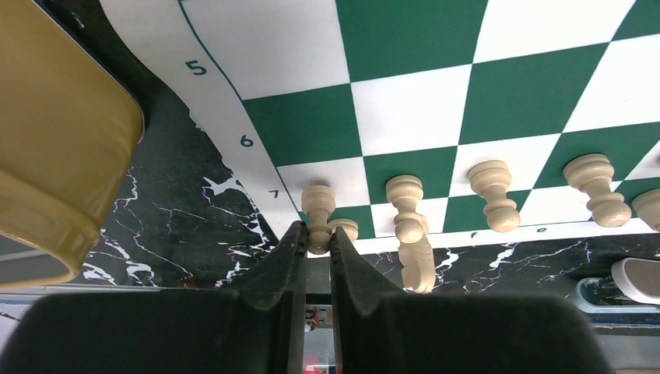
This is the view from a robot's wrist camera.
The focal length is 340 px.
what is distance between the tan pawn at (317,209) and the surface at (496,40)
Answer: 88 millimeters
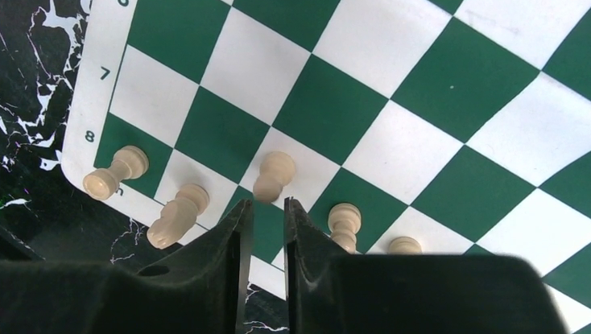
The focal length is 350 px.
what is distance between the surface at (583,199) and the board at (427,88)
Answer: 82 millimeters
